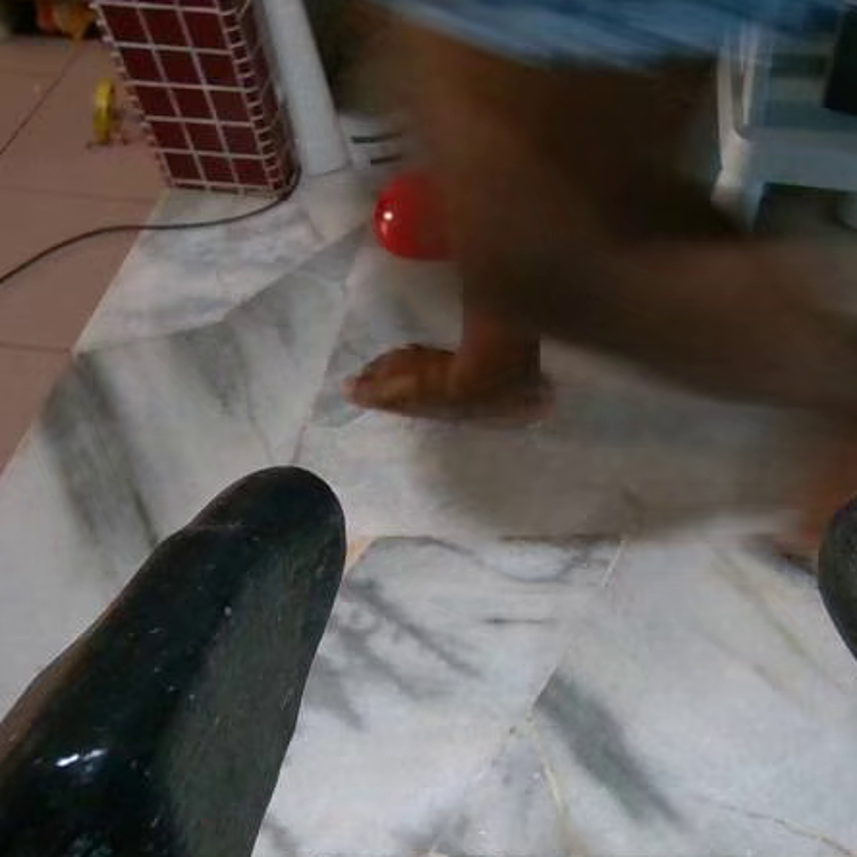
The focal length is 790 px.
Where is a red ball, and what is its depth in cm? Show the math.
Pixel: (406, 211)
Opposite edges: (400, 175), (415, 258)
Size in pixels = sqrt((415 - 400)**2 + (258 - 175)**2) = 84 px
True size ~ 11.8 cm
Distance from the camera = focal length * true size / size in pixels = 790 * 11.8 / 84 = 111.0 cm
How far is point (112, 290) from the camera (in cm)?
100.8
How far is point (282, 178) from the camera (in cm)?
109.6
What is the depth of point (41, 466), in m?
0.873
